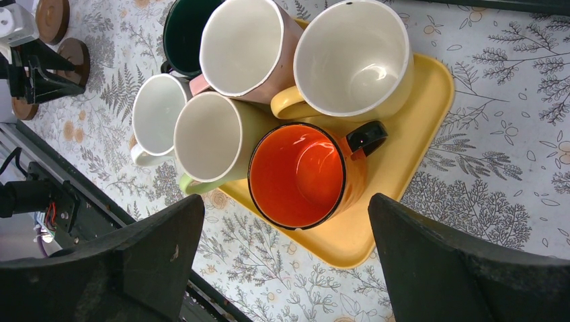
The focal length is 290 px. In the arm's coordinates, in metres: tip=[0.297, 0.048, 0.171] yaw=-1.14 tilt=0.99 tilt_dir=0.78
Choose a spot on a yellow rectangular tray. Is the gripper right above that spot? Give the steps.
Yellow rectangular tray: at (339, 241)
Spot straight below the gripper: (349, 188)
Gap right in the picture ≈ -0.027 m
Gap up in the picture ≈ -0.058 m
Picture right, in the arm's axes = (cos(yaw), sin(yaw)) = (cos(-1.14), sin(-1.14)) = (0.418, -0.909)
Picture up, in the arm's axes = (-sin(yaw), cos(yaw)) = (0.909, 0.418)
Move = gap right × picture right + gap up × picture up = -0.027 × (0.418, -0.909) + (-0.058) × (0.909, 0.418) = (-0.064, 0.000) m
Goal = tip + move = (0.297, 0.048) + (-0.064, 0.000) = (0.233, 0.048) m
Length of the move = √((-0.064)² + 0.000²) = 0.064 m
Lined up (within 0.02 m)? 0.064 ≥ 0.02, so no
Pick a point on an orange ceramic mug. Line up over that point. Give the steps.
Orange ceramic mug: at (307, 164)
Spot straight below the gripper: (349, 188)
Gap right in the picture ≈ -0.058 m
Gap up in the picture ≈ 0.023 m
Picture right, in the arm's axes = (cos(yaw), sin(yaw)) = (cos(-1.14), sin(-1.14)) = (0.418, -0.909)
Picture up, in the arm's axes = (-sin(yaw), cos(yaw)) = (0.909, 0.418)
Move = gap right × picture right + gap up × picture up = -0.058 × (0.418, -0.909) + 0.023 × (0.909, 0.418) = (-0.003, 0.062) m
Goal = tip + move = (0.297, 0.048) + (-0.003, 0.062) = (0.294, 0.110) m
Length of the move = √((-0.003)² + 0.062²) = 0.062 m
Lined up already (within 0.02 m)? 0.062 ≥ 0.02, so no
